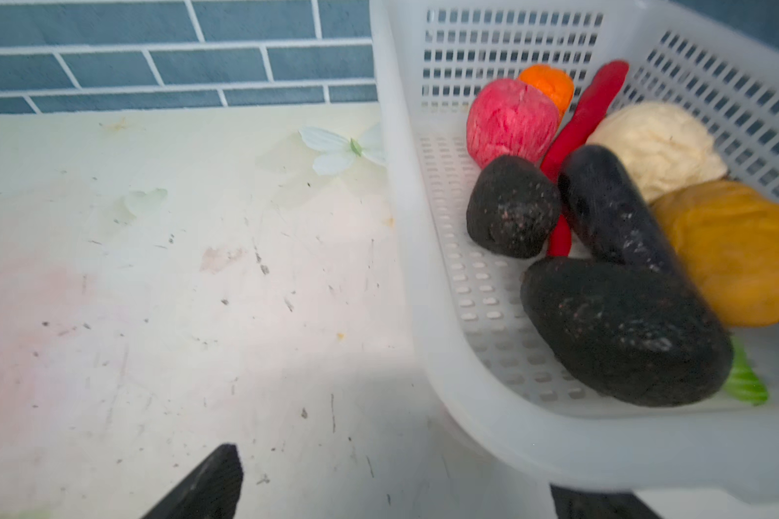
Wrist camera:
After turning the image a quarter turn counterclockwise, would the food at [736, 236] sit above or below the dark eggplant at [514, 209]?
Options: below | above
above
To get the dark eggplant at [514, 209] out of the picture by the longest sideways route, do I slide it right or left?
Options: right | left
left
